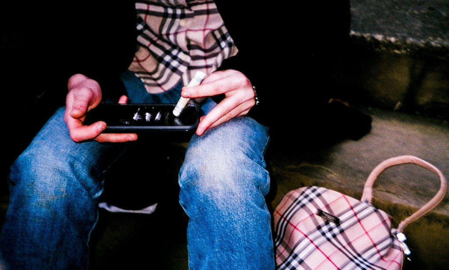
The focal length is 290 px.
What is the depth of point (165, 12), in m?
0.455
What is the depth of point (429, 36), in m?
0.514
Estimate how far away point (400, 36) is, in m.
0.520
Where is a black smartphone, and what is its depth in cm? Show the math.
Position in the image: (144, 117)
Edges: (86, 117), (199, 119)
Apparent size = sqrt((199 - 86)^2 + (119 - 117)^2) = 113 px
True size ≈ 15.0 cm
Depth = focal length * true size / apparent size = 290 * 15.0 / 113 = 38.5 cm
